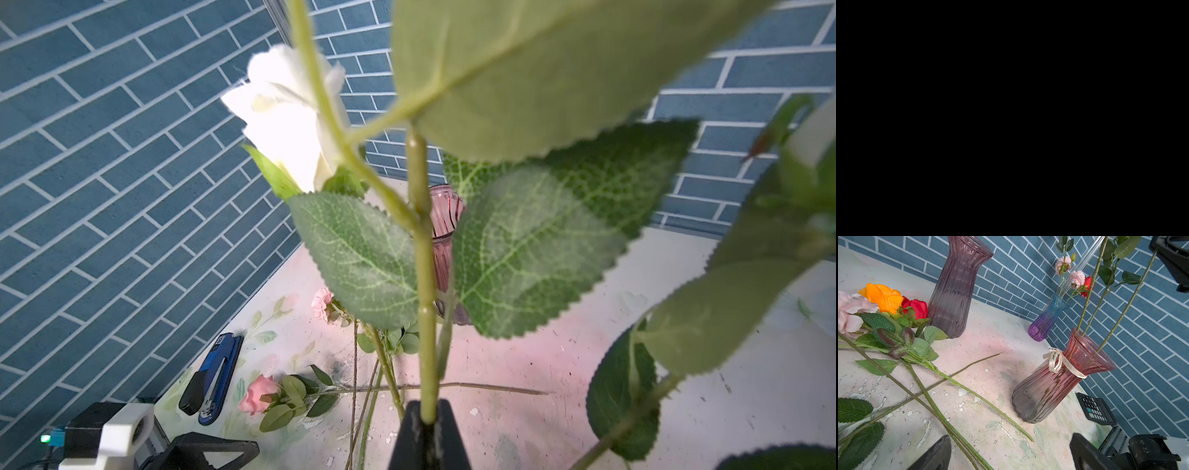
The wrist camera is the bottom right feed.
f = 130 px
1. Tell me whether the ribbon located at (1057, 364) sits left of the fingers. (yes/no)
No
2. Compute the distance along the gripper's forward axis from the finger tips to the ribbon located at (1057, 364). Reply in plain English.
Something like 6.1 inches.
